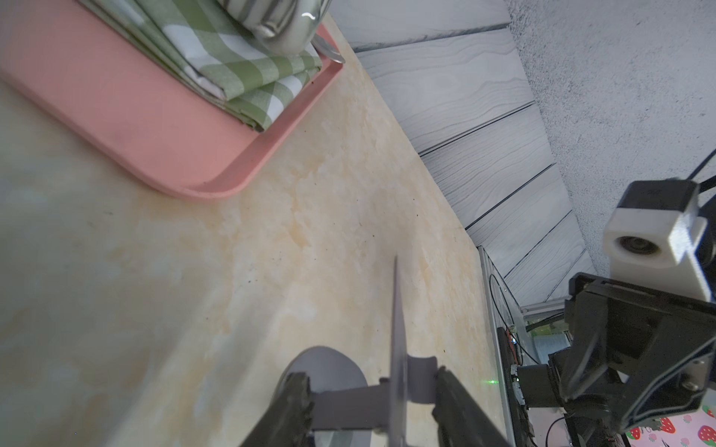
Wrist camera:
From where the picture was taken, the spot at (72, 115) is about 0.100 m away.
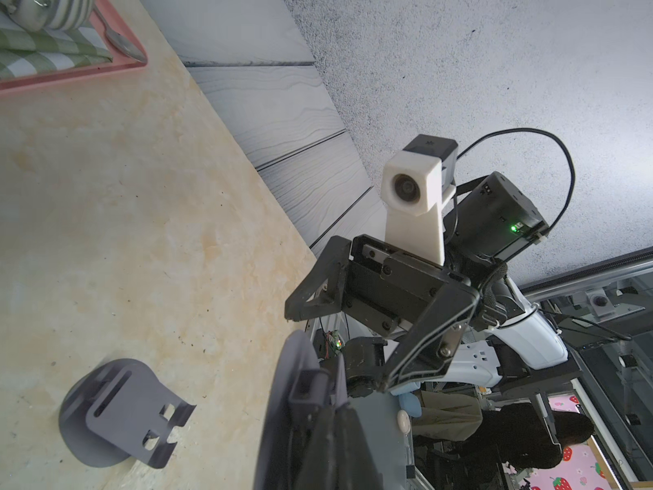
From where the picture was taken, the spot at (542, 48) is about 0.464 m away.
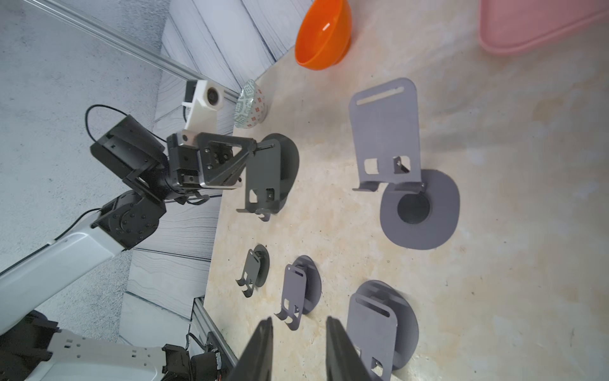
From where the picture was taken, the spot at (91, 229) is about 0.289 m away.
